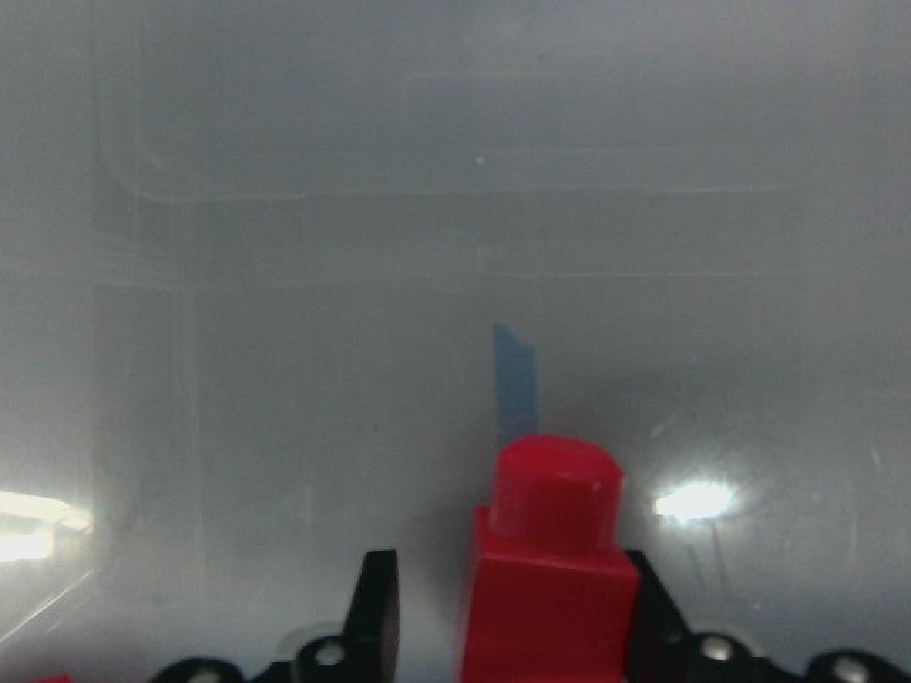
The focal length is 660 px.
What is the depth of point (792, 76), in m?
0.157
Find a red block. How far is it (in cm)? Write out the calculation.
Pixel: (551, 586)
Edge pixels: (472, 557), (633, 564)
Size in the image = √((633 - 472)² + (564 - 557)²) = 161 px
Real size ≈ 3.2 cm
Depth = focal length × real size / size in the image = 660 × 3.2 / 161 = 13.1 cm
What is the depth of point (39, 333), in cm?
15.9
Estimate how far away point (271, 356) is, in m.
0.159
